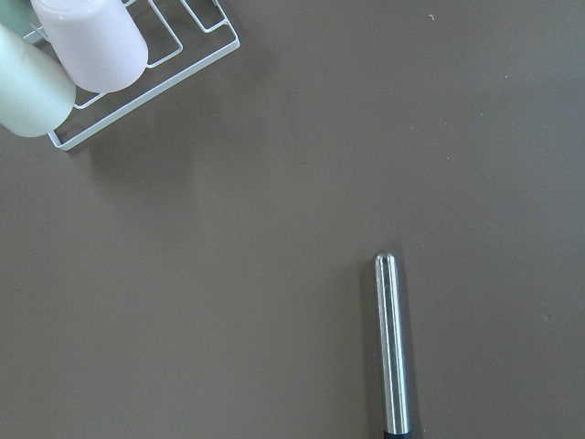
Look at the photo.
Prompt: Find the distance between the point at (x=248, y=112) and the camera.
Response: 46.3 centimetres.

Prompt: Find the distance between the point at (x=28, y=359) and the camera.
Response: 45.3 centimetres.

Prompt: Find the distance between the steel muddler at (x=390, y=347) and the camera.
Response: 41.8 centimetres.

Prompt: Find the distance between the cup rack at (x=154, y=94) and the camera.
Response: 46.8 centimetres.

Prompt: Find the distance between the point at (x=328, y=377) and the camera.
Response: 43.6 centimetres.

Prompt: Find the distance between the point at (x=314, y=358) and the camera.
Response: 43.8 centimetres.

